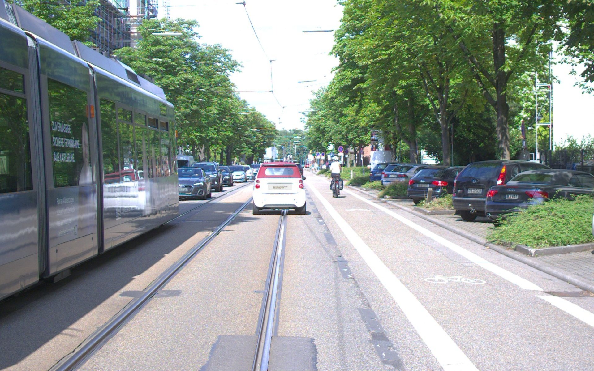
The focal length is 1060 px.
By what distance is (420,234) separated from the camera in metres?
23.3

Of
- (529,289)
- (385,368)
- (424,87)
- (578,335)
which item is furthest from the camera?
(424,87)

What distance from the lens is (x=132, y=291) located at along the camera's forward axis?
1277 cm

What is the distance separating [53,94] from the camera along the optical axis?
11.9 metres

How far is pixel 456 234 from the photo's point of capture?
2347 centimetres

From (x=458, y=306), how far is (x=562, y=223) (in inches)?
318

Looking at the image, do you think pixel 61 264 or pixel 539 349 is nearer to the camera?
pixel 539 349

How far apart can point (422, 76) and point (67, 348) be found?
42.8m

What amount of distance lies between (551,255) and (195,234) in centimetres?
840

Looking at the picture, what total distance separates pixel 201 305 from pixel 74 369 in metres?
3.66

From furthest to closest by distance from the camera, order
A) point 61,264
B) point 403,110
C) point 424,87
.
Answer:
point 403,110 > point 424,87 > point 61,264

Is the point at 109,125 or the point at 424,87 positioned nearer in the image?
the point at 109,125

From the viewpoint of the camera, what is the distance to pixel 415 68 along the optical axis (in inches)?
1780

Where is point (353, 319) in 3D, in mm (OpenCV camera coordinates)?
(577, 1359, 10519)

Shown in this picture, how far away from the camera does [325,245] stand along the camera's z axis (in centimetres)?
1972

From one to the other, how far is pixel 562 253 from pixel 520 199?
5.83 meters

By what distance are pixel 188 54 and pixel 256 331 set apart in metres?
63.4

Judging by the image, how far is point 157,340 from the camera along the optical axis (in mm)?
9253

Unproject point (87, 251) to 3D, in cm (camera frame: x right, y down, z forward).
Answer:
(-261, 87, 1335)

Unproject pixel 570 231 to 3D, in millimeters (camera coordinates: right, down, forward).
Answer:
(4901, 874, 18879)

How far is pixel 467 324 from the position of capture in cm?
1030

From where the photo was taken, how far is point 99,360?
8.29m

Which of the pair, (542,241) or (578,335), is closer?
(578,335)
